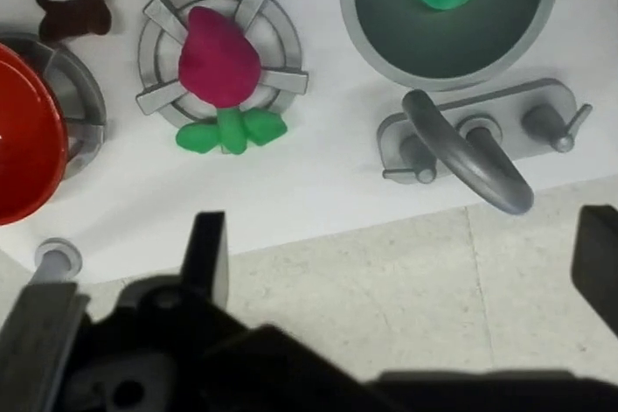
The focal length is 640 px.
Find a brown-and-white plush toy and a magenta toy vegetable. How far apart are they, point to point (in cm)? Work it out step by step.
Brown-and-white plush toy: pixel (75, 17), depth ≈ 49.5 cm
Magenta toy vegetable: pixel (218, 59), depth ≈ 46.2 cm
Difference in the image plane ≈ 12.0 cm
Depth difference = 49.5 − 46.2 = 3.3 cm
Total distance = √(difference in the image plane² + depth difference²) = √(12.0² + 3.3²) = 12.4 cm
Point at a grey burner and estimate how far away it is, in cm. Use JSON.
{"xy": [281, 80], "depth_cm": 50.4}
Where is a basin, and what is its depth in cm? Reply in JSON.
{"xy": [471, 39], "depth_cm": 51.1}
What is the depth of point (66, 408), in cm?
9.7
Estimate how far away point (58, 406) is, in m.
0.091
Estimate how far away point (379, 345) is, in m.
1.227
